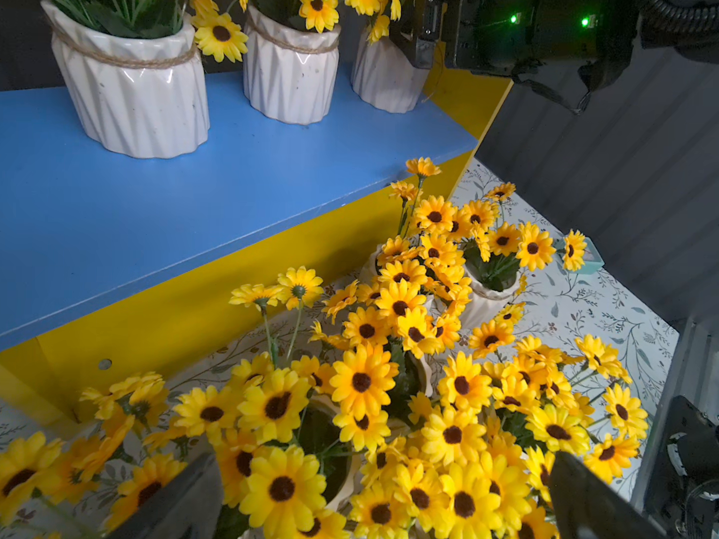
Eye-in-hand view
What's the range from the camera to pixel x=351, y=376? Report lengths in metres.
That's 0.205m.
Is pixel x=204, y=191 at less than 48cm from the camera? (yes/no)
Yes
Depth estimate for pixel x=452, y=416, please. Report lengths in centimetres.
Estimated at 19.2cm.
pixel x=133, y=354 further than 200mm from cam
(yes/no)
Yes
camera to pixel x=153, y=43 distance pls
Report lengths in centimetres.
Close to 22.7cm.
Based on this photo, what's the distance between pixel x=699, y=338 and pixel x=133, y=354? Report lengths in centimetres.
Approximately 84.4cm.
